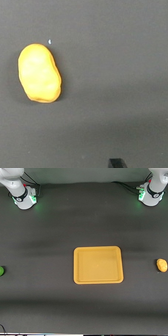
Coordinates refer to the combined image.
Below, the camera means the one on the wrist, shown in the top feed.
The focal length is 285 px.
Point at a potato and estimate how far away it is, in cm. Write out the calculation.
Location: (39, 74)
Edges: (27, 45), (49, 102)
Span in pixels = sqrt((49 - 27)^2 + (102 - 45)^2) = 61 px
Actual span ≈ 9.2 cm
Distance = focal length * actual span / span in pixels = 285 * 9.2 / 61 = 43.0 cm
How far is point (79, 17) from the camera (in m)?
0.457
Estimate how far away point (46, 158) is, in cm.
48.6
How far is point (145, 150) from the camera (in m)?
0.482
